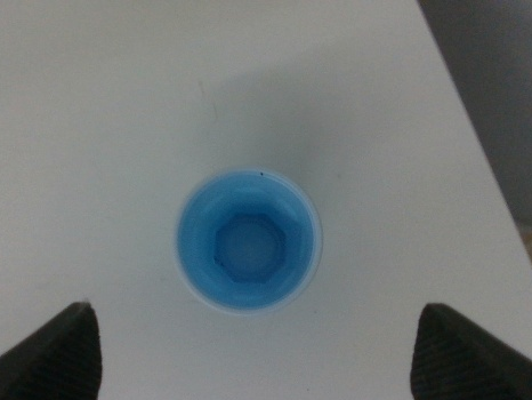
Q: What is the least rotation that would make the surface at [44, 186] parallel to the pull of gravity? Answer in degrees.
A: Approx. 90°.
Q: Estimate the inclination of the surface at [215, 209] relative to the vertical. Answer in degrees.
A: Approx. 6°.
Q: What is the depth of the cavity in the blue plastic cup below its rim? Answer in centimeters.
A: Approx. 8.0 centimetres.
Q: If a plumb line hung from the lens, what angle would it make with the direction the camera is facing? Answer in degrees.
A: Approx. 10°.
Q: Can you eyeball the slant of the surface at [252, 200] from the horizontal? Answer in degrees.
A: Approx. 84°.
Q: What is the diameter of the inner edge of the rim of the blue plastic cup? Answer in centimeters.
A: Approx. 6.3 centimetres.
